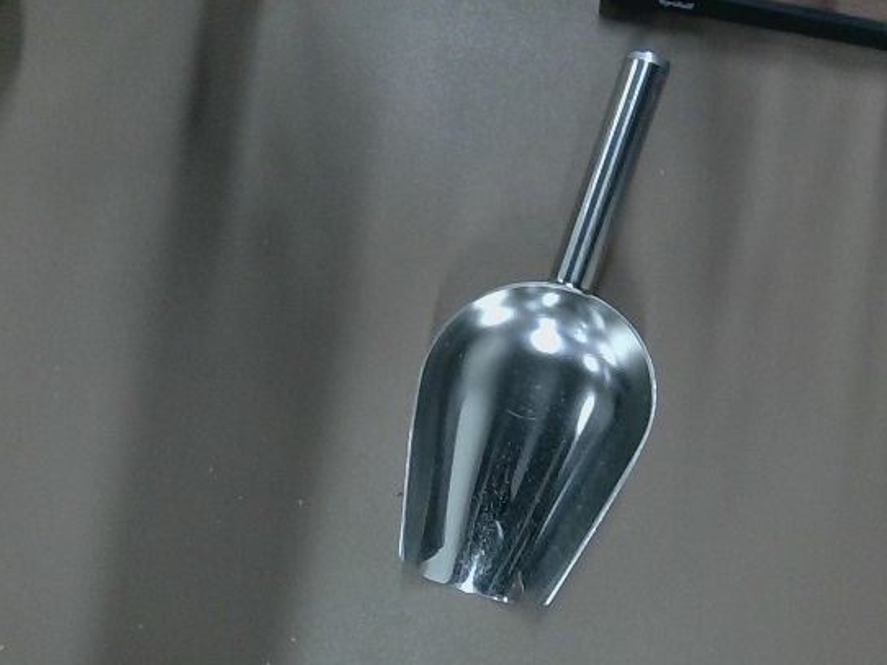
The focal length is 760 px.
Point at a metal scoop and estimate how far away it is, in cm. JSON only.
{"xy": [527, 456], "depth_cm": 31.9}
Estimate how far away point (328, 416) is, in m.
0.347
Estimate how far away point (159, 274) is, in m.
0.343
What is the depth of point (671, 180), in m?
0.348
